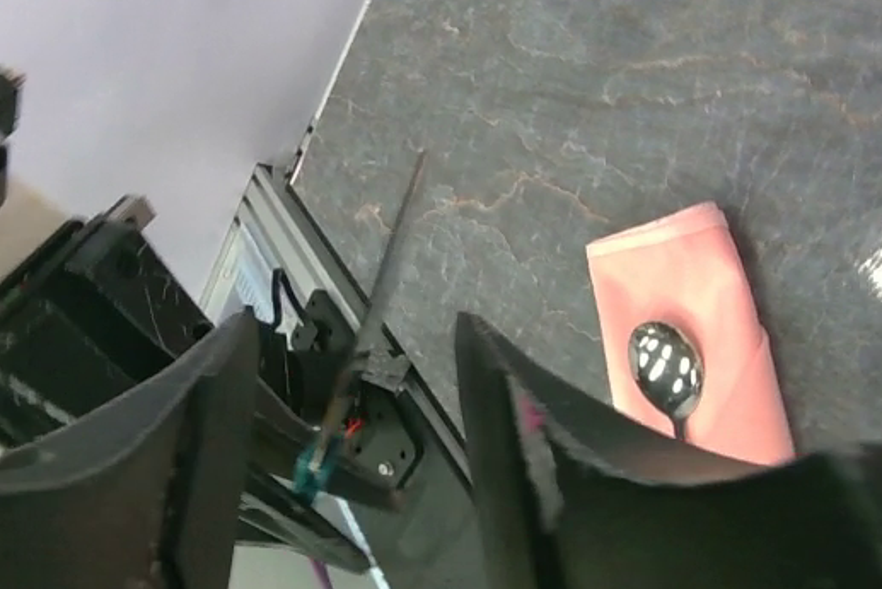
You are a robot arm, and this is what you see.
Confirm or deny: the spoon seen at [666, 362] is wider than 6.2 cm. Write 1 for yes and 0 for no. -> 0
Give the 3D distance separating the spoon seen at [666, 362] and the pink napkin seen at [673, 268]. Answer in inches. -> 1.9 in.
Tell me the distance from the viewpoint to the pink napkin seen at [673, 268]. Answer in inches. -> 13.4 in.
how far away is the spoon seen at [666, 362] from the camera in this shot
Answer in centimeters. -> 33.1 cm.
